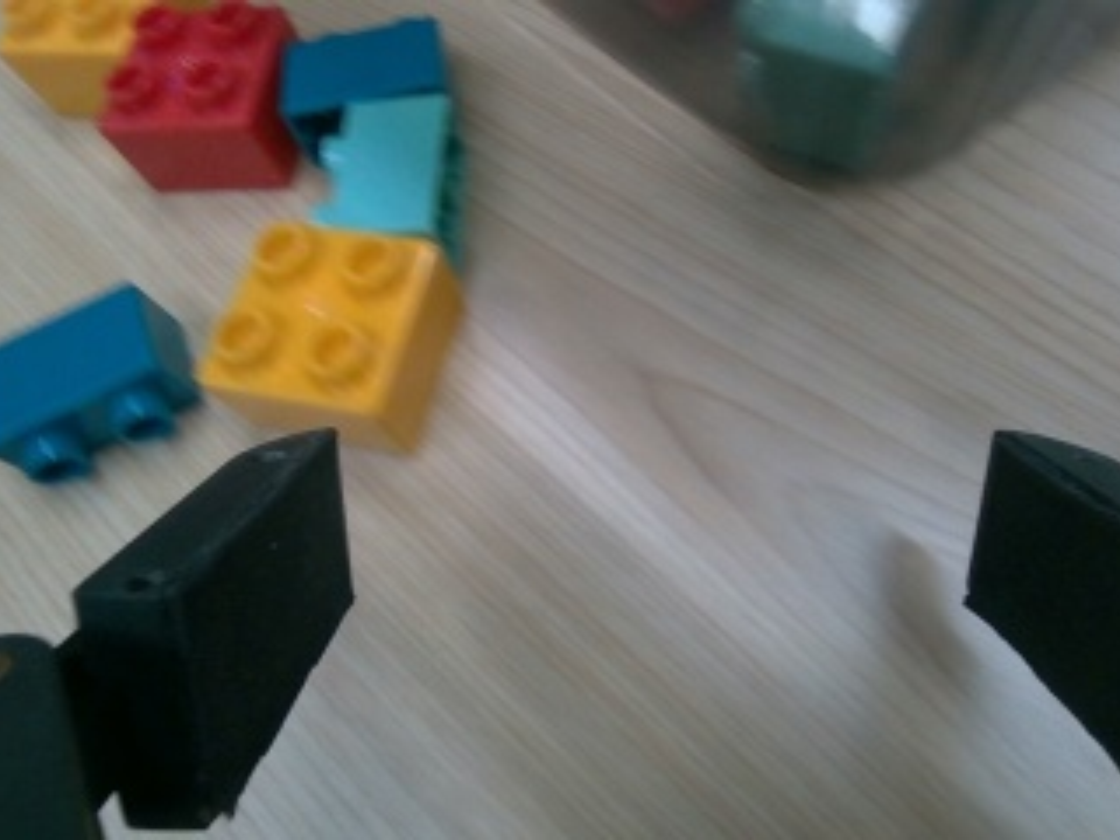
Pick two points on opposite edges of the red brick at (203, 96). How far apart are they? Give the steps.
Physical span ~ 3.1 cm
Edges: (105, 99), (277, 94)
Span in pixels = sqrt((277 - 105)**2 + (99 - 94)**2) = 172 px
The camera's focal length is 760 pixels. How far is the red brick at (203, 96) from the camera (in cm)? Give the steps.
Depth = focal length * physical span / span in pixels = 760 * 3.1 / 172 = 13.7 cm
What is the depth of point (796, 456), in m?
0.122
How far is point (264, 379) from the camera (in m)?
0.117
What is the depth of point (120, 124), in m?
0.143
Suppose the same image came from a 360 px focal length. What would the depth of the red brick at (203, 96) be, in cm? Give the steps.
Depth = focal length * physical span / span in pixels = 360 * 3.1 / 172 = 6.5 cm
